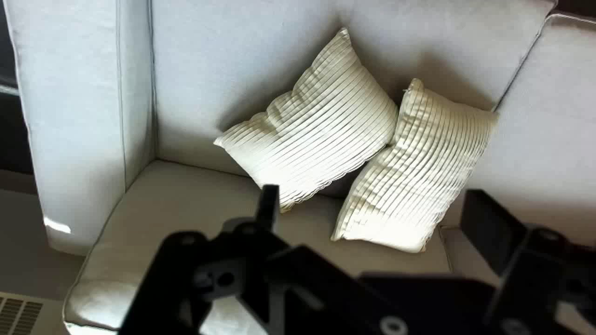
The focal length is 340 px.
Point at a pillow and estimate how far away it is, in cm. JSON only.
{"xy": [323, 128], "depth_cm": 75.9}
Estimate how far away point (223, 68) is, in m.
0.82
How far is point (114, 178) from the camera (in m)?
0.89
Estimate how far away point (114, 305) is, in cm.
72.1
